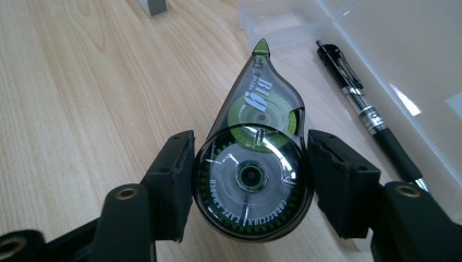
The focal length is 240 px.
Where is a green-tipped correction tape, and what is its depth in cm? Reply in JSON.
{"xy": [254, 176], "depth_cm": 7.9}
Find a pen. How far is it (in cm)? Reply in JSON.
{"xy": [329, 52], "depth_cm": 19.9}
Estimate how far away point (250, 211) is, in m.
0.076
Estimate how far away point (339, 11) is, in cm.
21.8
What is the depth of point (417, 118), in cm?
18.8
